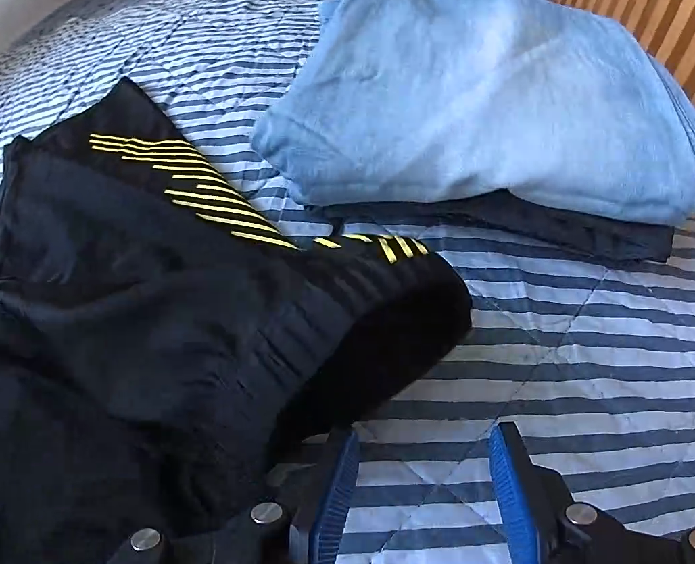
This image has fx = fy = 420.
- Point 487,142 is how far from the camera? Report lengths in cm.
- 19.5 centimeters
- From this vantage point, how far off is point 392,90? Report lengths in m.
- 0.209 meters
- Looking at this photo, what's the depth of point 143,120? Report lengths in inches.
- 13.1 inches
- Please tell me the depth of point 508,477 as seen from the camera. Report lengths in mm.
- 83 millimeters
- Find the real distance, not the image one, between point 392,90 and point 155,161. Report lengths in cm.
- 18.9 centimeters
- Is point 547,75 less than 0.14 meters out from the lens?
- No
